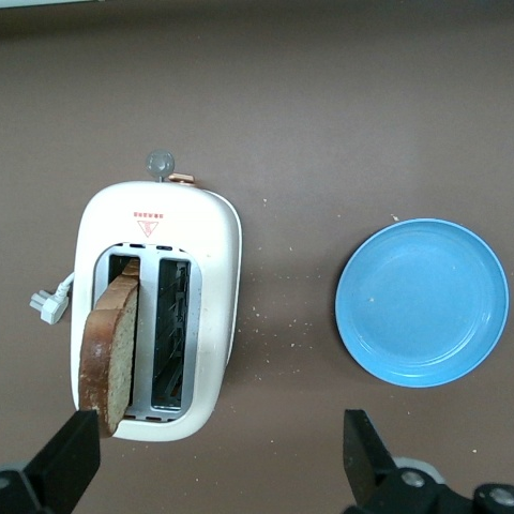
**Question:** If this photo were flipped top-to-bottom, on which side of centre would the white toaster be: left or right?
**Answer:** left

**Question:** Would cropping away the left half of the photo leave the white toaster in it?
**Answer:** no

